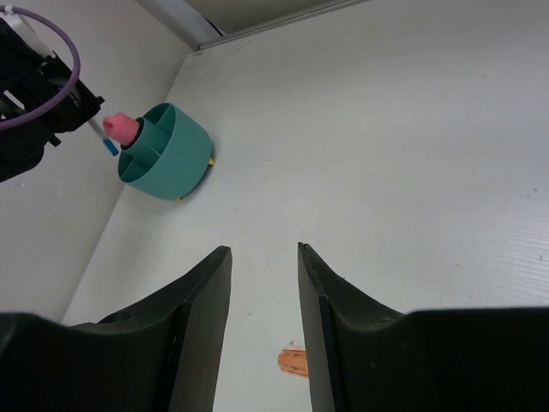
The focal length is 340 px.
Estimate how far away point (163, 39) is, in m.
0.788
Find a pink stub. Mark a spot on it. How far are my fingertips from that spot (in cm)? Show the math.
Where the fingertips would meet: pixel (264, 252), depth ~ 14.9 cm
Pink stub: pixel (123, 129), depth ~ 49.3 cm
Ahead = object depth - fingertip depth = 49.3 - 14.9 = 34.4 cm
Right of the fingertips ~ -21.8 cm
Down from the fingertips ~ -13.5 cm
Distance = sqrt(ahead**2 + right**2 + down**2) = sqrt(34.4**2 + (-21.8)**2 + (-13.5)**2) = 42.9 cm
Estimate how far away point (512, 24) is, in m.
0.353
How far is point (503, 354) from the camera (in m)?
0.031
